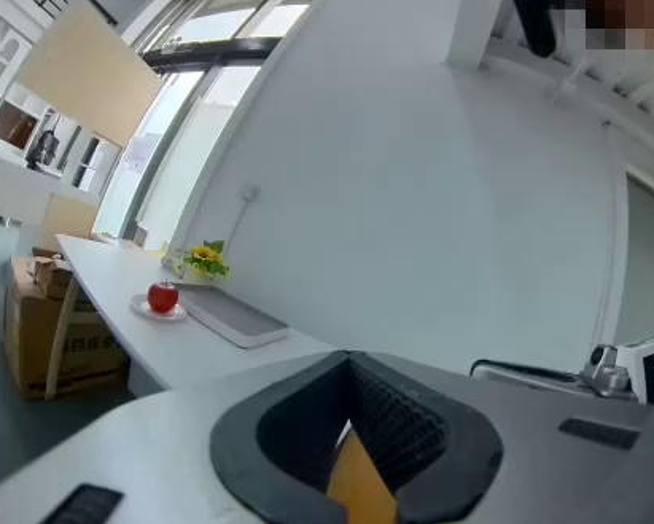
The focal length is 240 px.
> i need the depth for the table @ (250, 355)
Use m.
0.55
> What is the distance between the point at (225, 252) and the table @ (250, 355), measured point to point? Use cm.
76
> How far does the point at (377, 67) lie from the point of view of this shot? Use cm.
110
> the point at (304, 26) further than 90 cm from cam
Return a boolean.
True
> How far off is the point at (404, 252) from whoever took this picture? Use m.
0.99
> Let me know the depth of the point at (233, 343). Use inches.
23
